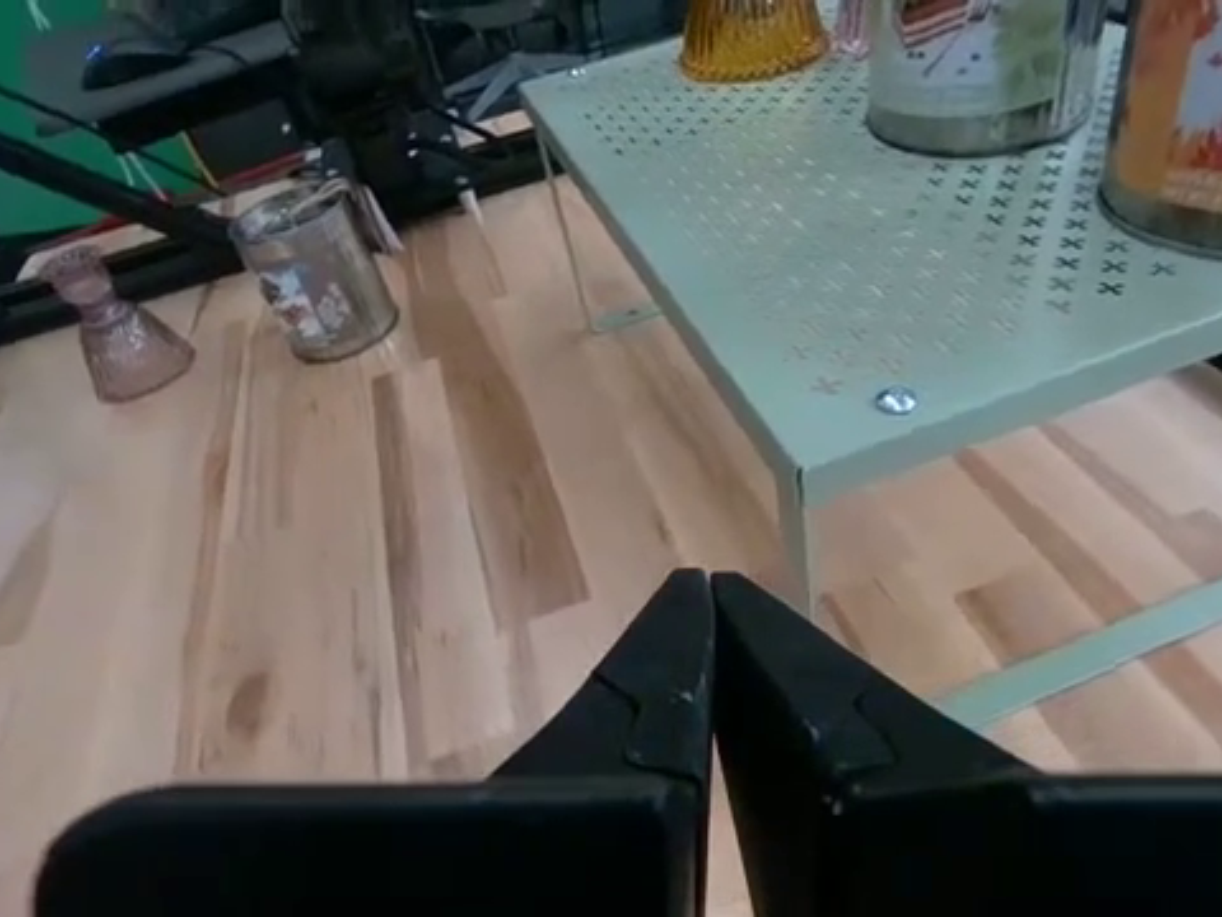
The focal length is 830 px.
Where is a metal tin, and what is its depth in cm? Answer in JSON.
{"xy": [978, 62], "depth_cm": 25.4}
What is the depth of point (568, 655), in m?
0.340
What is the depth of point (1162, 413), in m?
0.378
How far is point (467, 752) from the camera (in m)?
0.314
